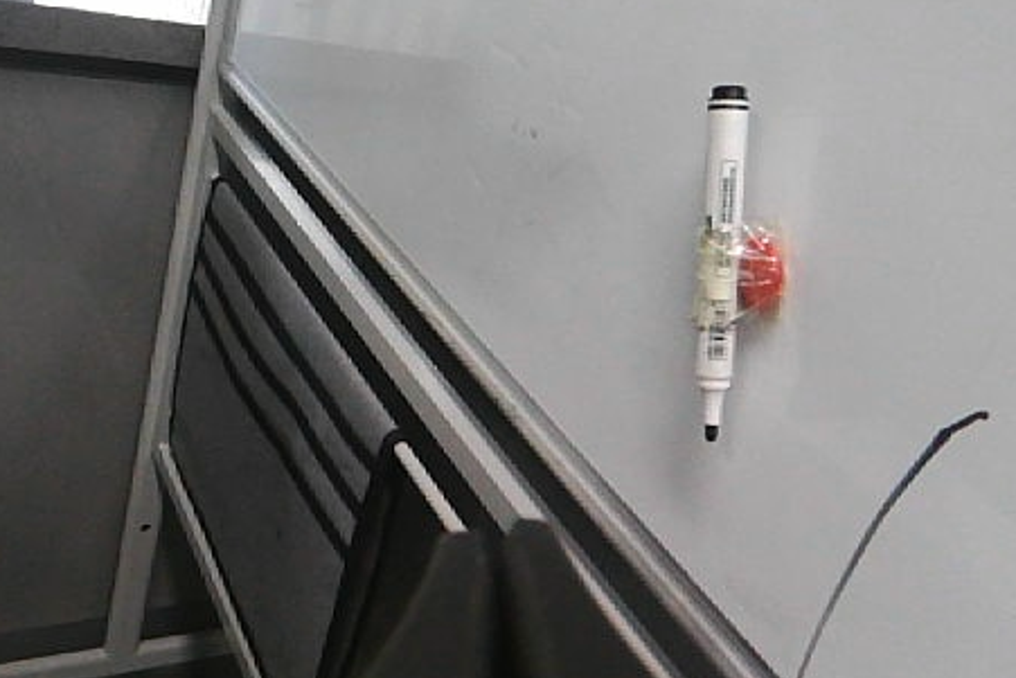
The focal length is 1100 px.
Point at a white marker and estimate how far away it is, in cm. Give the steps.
Pixel: (715, 316)
Opposite edges: (710, 440), (729, 87)
Span in pixels = sqrt((729 - 710)^2 + (440 - 87)^2) = 354 px
True span: about 13.5 cm
Distance from the camera = focal length * true span / span in pixels = 1100 * 13.5 / 354 = 41.9 cm
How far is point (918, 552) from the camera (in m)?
0.37
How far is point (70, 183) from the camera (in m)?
1.00
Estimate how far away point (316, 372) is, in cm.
78.0
